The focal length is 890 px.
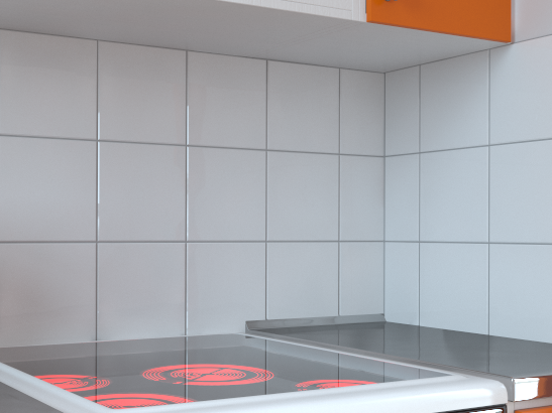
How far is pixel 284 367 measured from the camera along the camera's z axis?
1.30m

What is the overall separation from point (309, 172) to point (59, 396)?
3.12 feet

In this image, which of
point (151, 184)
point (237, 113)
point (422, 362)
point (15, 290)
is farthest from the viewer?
point (237, 113)

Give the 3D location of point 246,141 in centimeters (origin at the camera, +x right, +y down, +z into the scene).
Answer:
(-6, -13, 181)

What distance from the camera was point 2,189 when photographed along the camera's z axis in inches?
59.7

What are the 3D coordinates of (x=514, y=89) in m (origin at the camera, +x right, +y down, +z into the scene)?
(0.44, -0.22, 1.72)

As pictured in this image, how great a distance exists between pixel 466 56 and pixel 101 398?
1.10 m

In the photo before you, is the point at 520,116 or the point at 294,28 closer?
the point at 294,28

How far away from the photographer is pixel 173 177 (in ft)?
5.61

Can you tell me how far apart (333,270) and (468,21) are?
584 millimetres

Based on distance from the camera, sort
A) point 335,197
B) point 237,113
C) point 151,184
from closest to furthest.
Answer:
1. point 151,184
2. point 237,113
3. point 335,197

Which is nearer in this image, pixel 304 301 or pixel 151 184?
pixel 151 184

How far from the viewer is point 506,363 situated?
4.51 ft

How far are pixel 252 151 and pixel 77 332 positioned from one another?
513 millimetres

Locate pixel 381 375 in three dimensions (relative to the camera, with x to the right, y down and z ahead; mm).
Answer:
(145, 233, 1244)

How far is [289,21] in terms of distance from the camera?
59.7 inches

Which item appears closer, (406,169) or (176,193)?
(176,193)

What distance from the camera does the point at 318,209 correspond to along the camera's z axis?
1.90 m

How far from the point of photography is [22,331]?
1531 millimetres

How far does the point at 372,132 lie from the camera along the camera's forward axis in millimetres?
1992

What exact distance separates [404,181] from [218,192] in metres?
0.43

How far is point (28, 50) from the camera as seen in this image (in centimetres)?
155

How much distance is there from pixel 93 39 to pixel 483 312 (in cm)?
90
